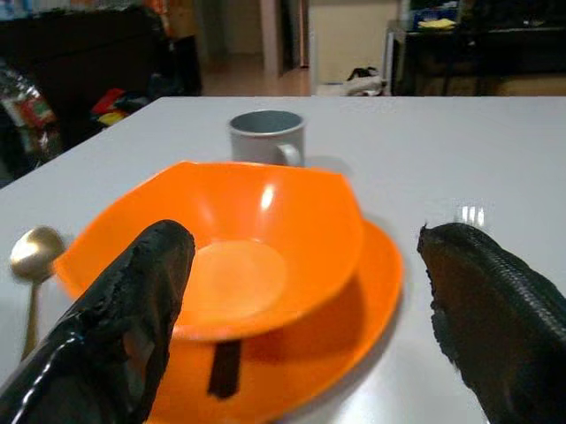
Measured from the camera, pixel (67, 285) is 7.7 inches away.
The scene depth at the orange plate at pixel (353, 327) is 8.7 inches.
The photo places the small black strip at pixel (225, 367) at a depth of 8.2 inches.
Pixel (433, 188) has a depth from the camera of 15.1 inches.
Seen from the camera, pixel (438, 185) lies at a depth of 15.3 inches.
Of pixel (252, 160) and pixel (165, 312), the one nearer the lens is pixel (165, 312).
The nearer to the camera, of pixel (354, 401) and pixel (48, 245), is pixel (354, 401).
